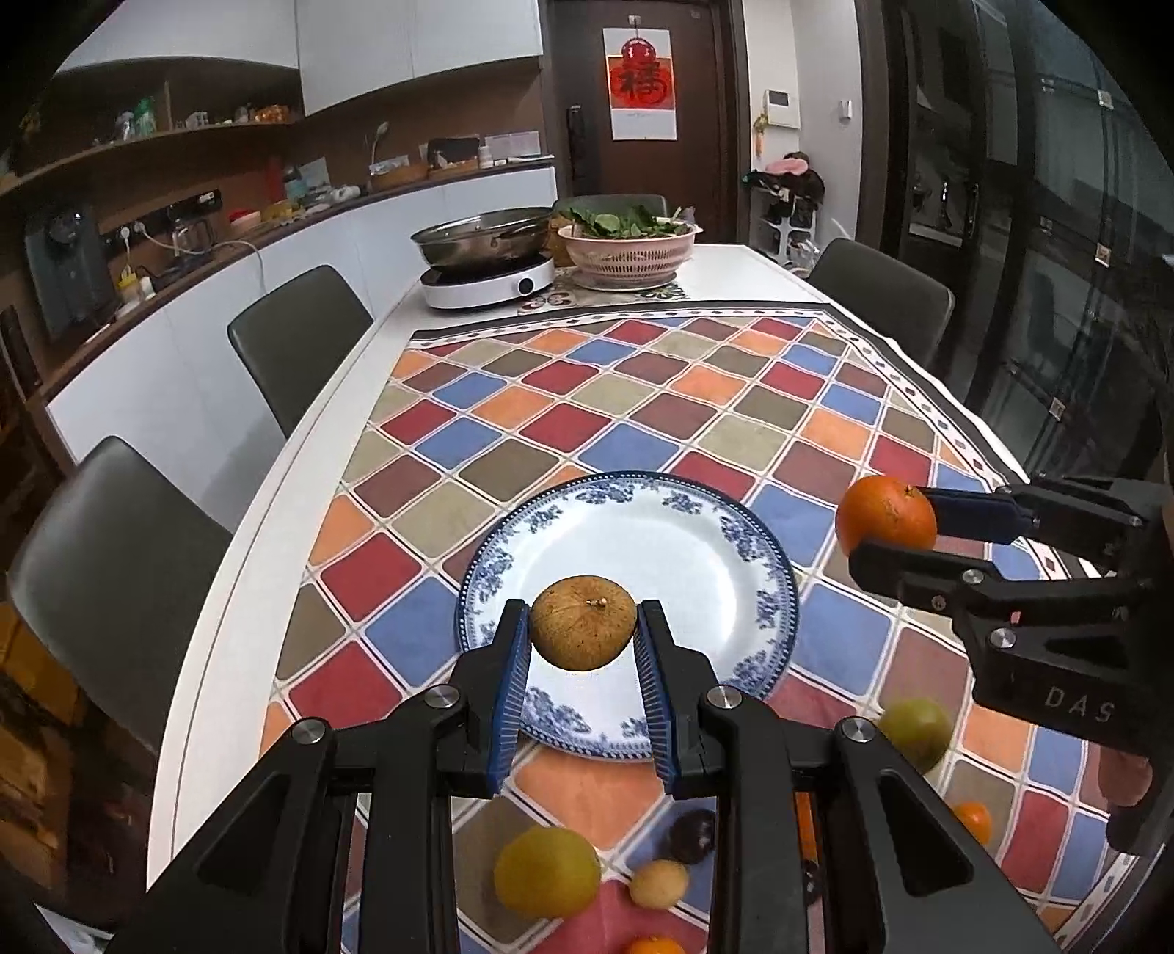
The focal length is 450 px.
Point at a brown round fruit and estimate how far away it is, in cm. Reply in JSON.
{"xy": [583, 623], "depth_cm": 10.1}
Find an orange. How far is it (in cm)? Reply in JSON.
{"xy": [885, 513], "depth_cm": 12.7}
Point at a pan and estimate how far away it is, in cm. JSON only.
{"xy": [480, 242], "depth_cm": 63.7}
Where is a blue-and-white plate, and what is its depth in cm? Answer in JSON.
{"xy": [705, 558], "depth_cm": 30.5}
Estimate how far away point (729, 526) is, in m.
0.315
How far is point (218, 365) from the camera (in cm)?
81.1
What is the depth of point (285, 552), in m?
0.344
